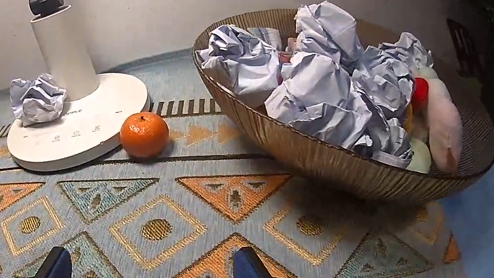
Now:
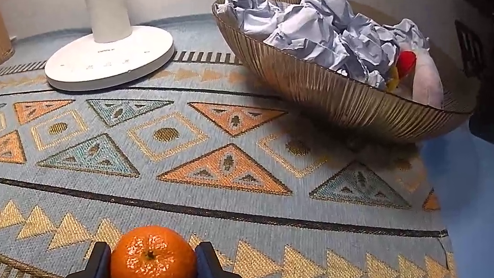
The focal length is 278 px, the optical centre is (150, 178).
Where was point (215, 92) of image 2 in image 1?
[205, 159]
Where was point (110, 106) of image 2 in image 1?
[85, 190]
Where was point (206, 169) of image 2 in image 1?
[209, 274]
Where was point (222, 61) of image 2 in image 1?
[207, 111]
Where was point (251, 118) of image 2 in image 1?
[253, 191]
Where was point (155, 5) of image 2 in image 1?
[122, 46]
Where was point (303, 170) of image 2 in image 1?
[319, 254]
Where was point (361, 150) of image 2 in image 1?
[378, 209]
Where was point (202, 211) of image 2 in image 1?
out of view
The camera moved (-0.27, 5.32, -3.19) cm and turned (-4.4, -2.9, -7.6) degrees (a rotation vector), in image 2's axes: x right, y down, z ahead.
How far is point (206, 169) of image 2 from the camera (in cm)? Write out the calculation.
In image 1: (209, 274)
Lens distortion: too large to triangulate
Depth by eye ≈ 18.1 cm
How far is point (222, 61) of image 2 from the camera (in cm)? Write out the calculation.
In image 1: (207, 111)
Lens distortion: too large to triangulate
Depth by eye ≈ 27.7 cm
